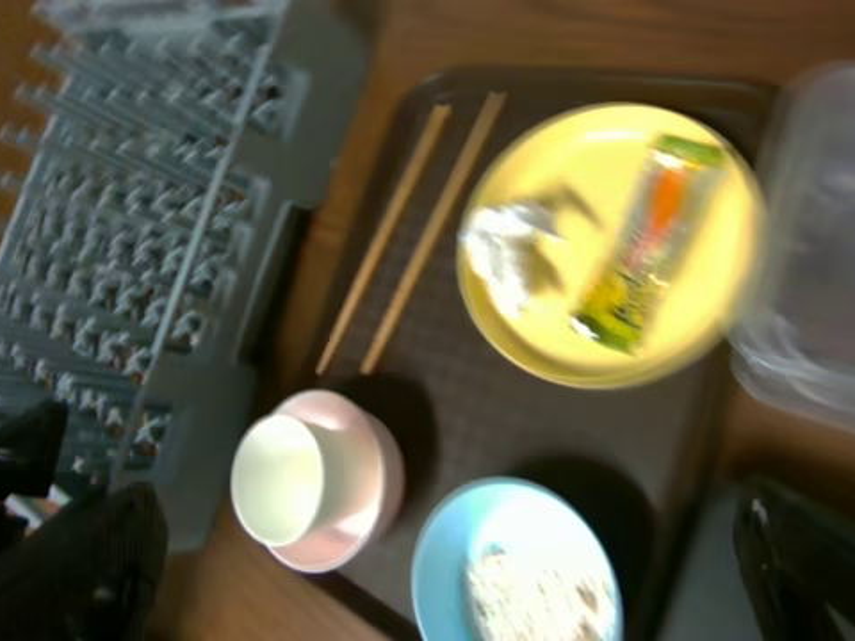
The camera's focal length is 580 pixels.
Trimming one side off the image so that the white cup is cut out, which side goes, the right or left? Left
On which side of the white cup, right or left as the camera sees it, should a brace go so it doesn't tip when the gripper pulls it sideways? Right
